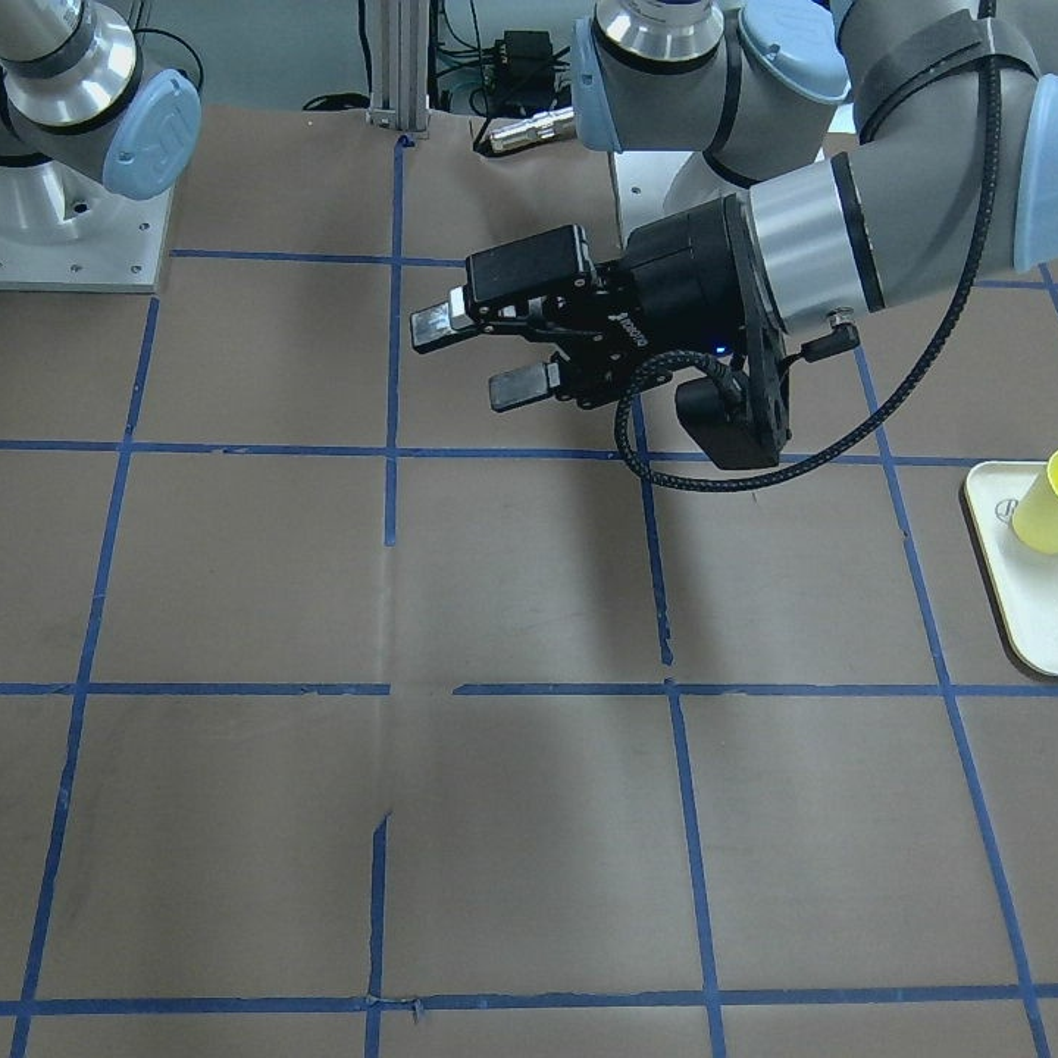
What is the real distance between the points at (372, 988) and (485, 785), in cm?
17.1
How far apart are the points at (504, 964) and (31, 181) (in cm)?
85.4
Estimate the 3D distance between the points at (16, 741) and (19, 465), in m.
0.268
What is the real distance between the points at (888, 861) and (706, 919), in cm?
15.5
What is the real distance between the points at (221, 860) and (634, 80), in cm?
74.8
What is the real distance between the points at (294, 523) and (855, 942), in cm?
57.1
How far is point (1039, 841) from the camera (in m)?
0.814
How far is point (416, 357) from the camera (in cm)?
102.8
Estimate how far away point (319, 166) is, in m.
1.157
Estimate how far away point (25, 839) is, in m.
0.776
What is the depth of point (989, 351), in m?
1.062
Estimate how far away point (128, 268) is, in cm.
104.9
